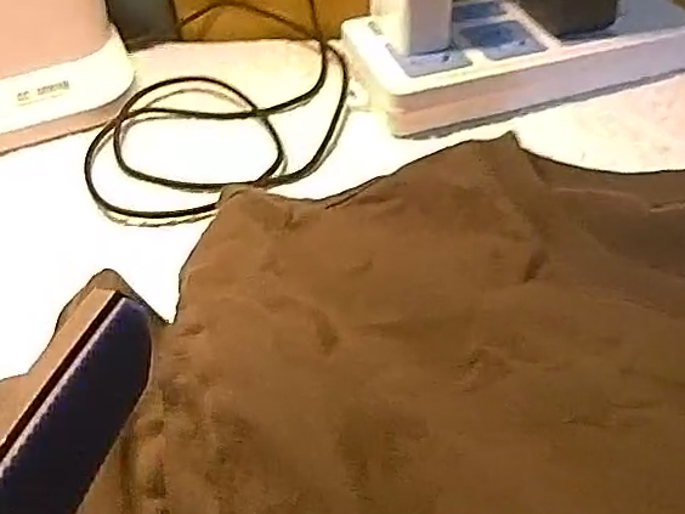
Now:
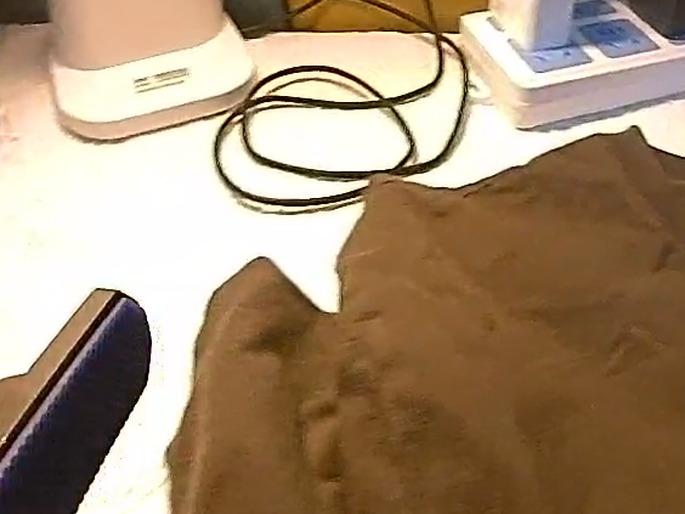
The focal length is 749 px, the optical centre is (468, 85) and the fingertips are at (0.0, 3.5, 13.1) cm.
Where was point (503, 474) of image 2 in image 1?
[323, 497]
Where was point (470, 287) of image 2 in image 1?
[311, 300]
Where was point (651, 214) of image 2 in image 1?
[522, 222]
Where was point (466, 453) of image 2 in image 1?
[284, 474]
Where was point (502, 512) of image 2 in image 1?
out of view
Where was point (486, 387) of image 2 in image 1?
[315, 405]
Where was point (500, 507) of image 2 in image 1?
out of view
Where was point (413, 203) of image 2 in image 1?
[263, 214]
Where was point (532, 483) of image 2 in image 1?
[357, 506]
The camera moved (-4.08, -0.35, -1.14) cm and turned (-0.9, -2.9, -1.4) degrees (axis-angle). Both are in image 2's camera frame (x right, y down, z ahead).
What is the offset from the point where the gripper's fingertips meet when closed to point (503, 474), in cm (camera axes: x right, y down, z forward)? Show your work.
In image 1: (323, 497)
Lens distortion: too large to triangulate
Estimated depth ~ 18.2 cm
Right of the camera ~ 0.9 cm
Down from the camera ~ 10.5 cm
From the fingertips = (right, down, depth) - fingertips = (0.9, 10.5, 18.2) - (0.0, 3.5, 13.1) = (0.9, 7.0, 5.1) cm
Between the fingers? no
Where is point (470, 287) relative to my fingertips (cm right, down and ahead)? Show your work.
In image 1: (311, 300)
Lens distortion: small
Without the rotation = (311, 300) rotated by (0.9, 2.9, 1.4) degrees = (346, 282)
Shift in x = 346 - 470 = -124 px
Pixels from centre = 346 - 468 = -122 px
Depth = (focal length * move right - pixels from centre * move ahead) / shift = (749 * (-4.08) - (-122) * (-1.14)) / (-124) = (-3055.92 - 139.08) / (-124) = -3195 / (-124) = 25.8 cm
Right of the camera = (x - centre x) * depth / focal length = (470 - 468) * 25.8 / 749 = 0.1 cm
Down from the camera = (y - centre y) * depth / focal length = (287 - 85) * 25.8 / 749 = 7.0 cm
From the fingertips = (right, down, depth) - fingertips = (0.1, 7.0, 25.8) - (0.0, 3.5, 13.1) = (0.1, 3.5, 12.7) cm
Between the fingers? no
